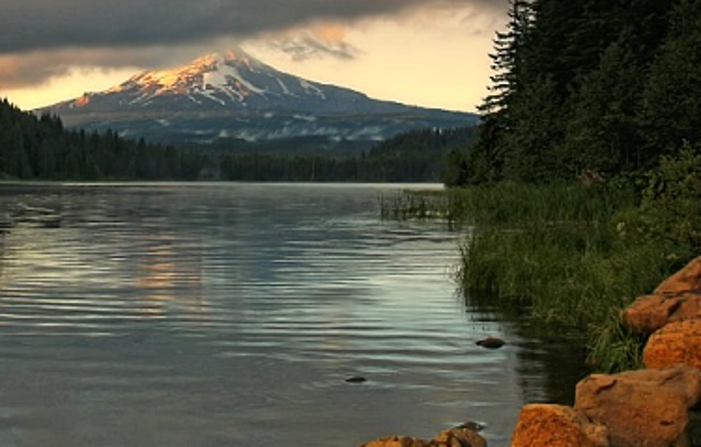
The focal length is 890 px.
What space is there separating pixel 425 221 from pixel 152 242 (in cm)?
2634

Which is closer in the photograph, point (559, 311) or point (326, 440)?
point (326, 440)

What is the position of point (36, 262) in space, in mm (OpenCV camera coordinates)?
(-11916, 1516, 32712)

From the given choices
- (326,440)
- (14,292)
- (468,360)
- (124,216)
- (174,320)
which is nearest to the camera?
(326,440)

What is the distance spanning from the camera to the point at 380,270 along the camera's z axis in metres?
32.6

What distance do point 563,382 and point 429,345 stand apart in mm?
3660

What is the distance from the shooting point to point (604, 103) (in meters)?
59.3

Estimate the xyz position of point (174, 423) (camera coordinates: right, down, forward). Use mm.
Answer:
(-2414, 2725, 12113)

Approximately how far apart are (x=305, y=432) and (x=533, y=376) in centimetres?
552

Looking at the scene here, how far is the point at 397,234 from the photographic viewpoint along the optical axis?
171 ft

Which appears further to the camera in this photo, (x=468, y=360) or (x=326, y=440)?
(x=468, y=360)

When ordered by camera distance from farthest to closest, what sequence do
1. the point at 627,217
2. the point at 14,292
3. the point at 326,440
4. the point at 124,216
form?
the point at 124,216 > the point at 627,217 > the point at 14,292 > the point at 326,440

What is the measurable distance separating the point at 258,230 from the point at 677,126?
24.4 meters

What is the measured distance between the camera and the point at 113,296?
2429 cm

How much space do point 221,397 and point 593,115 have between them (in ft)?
164

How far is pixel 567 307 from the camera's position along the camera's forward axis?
2202 centimetres

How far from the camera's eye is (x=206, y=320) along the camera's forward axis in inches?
819

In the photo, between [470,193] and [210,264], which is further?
[470,193]

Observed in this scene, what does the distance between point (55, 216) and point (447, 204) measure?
111 feet

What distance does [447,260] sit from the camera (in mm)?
36372

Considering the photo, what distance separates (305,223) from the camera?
2564 inches

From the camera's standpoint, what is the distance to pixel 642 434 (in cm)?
1135

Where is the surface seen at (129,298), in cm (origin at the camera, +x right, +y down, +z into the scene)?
(-607, 206, 2400)
